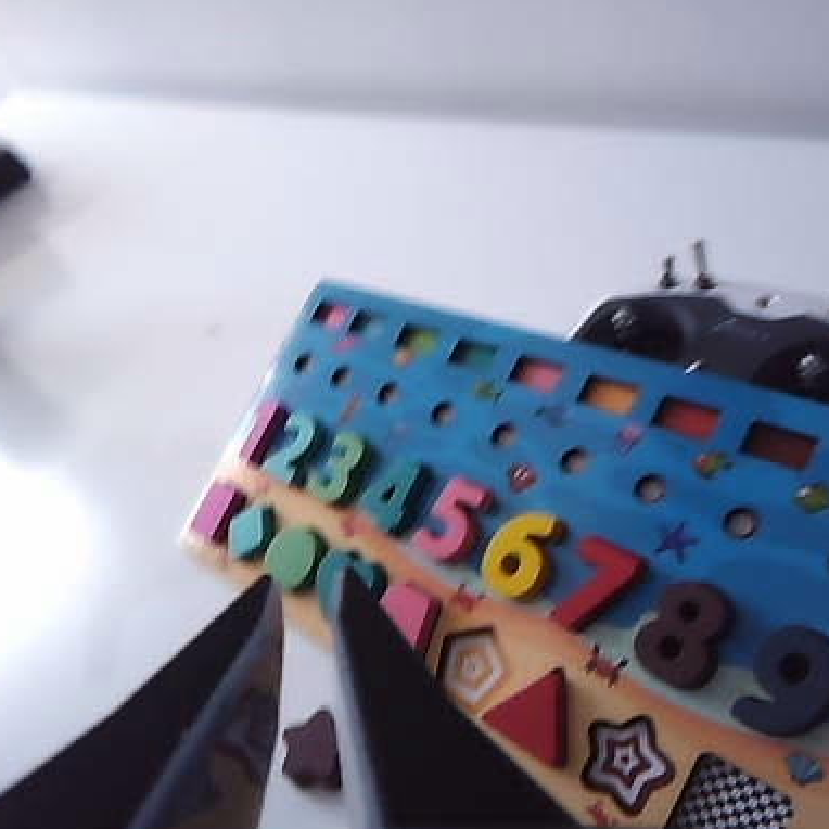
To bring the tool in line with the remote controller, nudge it right.
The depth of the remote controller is 0.406 metres.
